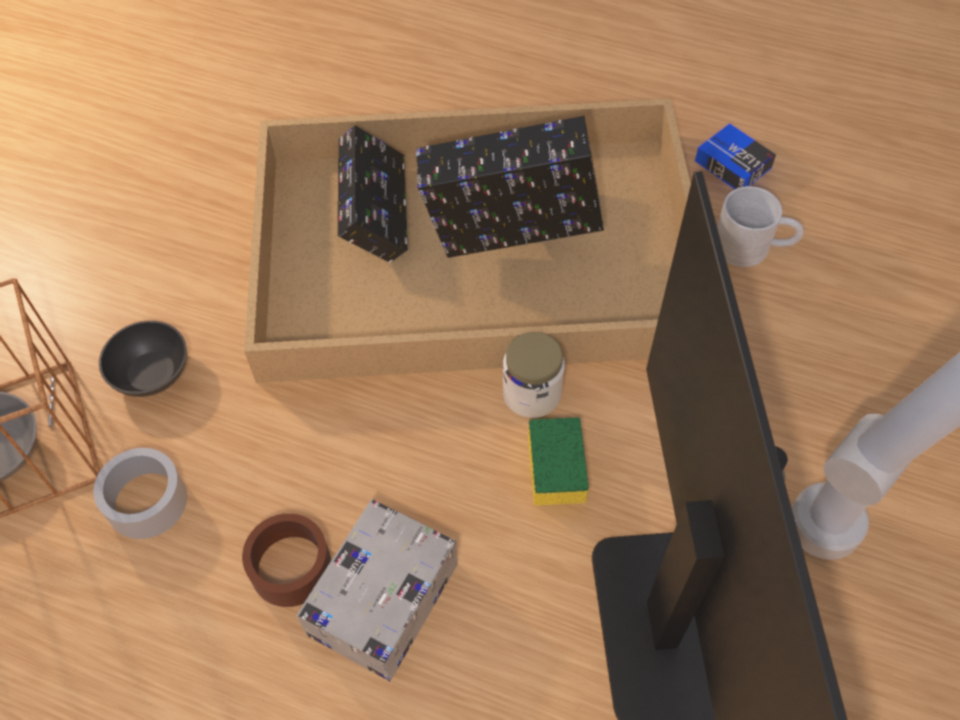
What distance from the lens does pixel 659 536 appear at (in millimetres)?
1202

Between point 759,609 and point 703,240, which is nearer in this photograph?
point 759,609

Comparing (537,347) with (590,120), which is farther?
(590,120)

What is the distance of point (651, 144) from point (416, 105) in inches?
14.59

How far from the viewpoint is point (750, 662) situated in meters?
0.851

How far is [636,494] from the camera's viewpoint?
1.242 metres

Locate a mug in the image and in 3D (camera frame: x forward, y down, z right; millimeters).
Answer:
(754, 215), at (1441, -204, 387)

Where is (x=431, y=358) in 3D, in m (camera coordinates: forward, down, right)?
(1.311, -0.002, -0.062)

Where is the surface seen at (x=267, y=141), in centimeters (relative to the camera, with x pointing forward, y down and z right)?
(147.0, -31.4, -30.6)

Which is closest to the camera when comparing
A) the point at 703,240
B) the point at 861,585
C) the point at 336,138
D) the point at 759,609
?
the point at 759,609

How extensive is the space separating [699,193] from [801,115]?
77.8 centimetres

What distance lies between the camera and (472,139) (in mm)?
1267

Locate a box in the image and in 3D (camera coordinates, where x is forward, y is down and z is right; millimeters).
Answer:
[371, 195], at (1405, -226, -149)

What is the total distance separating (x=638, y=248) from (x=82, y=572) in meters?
0.836

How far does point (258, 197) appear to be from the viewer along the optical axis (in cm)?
140.5

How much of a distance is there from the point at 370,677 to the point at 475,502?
239 millimetres

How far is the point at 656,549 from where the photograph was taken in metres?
1.193

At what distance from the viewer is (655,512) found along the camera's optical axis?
48.39 inches

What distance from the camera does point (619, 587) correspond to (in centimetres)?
116.9
